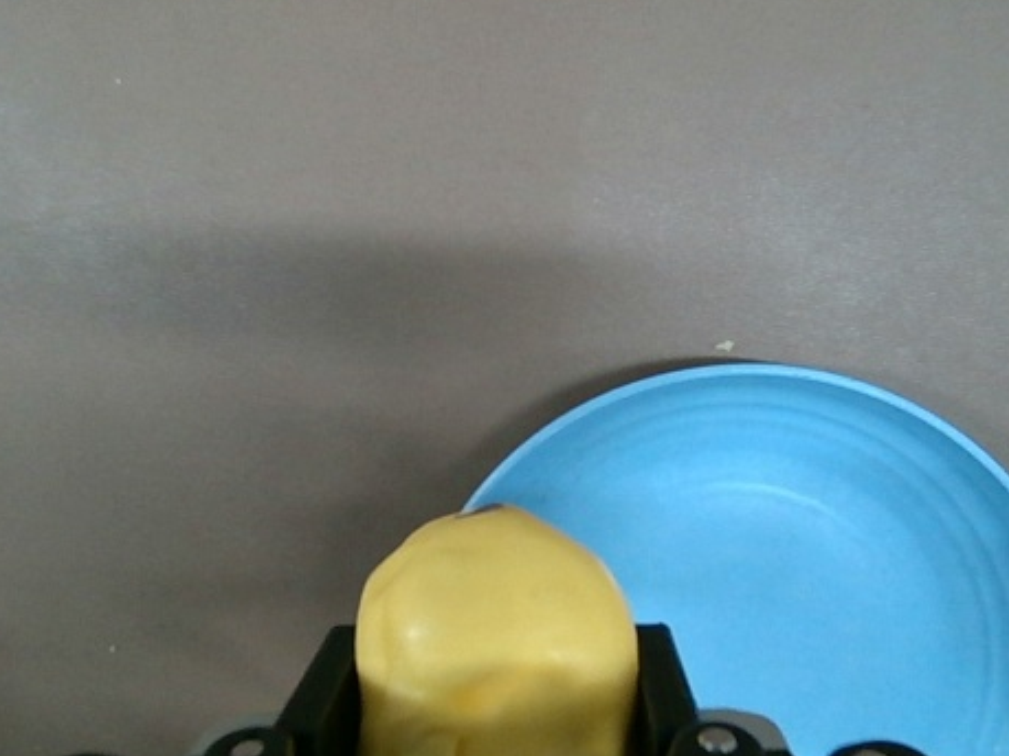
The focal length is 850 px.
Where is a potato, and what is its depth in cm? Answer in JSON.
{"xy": [491, 695], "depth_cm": 12.1}
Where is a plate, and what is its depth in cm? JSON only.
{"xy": [858, 574], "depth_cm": 25.5}
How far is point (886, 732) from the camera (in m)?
0.26
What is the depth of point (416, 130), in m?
0.26
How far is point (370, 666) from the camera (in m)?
0.13
